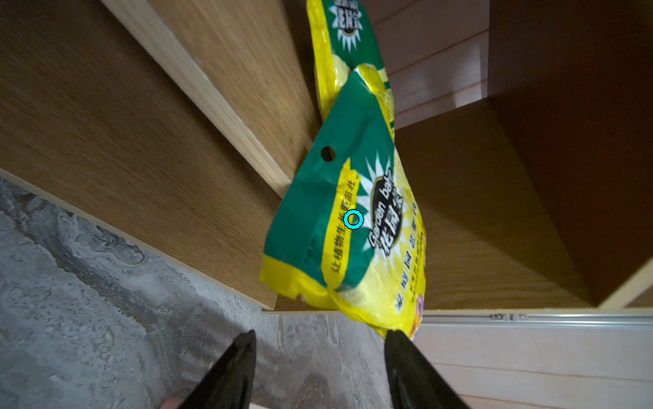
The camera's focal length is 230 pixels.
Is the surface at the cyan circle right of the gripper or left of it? Right.
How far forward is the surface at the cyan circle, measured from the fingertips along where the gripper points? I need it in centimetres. 3.1 cm.
